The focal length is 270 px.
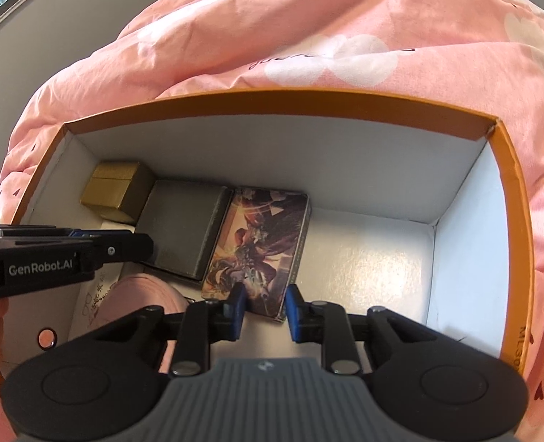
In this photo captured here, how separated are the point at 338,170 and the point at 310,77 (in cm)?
10.7

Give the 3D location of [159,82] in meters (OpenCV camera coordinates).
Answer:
(-0.133, -0.166, 0.273)

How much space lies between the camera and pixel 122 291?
16.1cm

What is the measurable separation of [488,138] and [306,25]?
235 mm

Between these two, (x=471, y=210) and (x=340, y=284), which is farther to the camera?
(x=340, y=284)

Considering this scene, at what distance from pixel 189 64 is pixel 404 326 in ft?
1.035

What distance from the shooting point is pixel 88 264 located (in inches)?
3.91

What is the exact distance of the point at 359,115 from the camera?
0.109 metres

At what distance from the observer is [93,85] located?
26.8cm

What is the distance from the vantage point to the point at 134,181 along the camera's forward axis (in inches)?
7.55

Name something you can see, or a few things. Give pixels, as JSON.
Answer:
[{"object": "orange-rimmed cardboard box", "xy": [520, 343]}]

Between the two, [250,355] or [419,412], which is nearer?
[419,412]

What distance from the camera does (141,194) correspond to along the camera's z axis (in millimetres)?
204

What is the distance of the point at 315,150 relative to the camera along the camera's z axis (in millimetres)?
141

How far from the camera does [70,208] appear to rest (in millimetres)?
190

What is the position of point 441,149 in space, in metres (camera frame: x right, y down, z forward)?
(0.081, -0.034, 0.108)

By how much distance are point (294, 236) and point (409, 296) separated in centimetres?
9.1
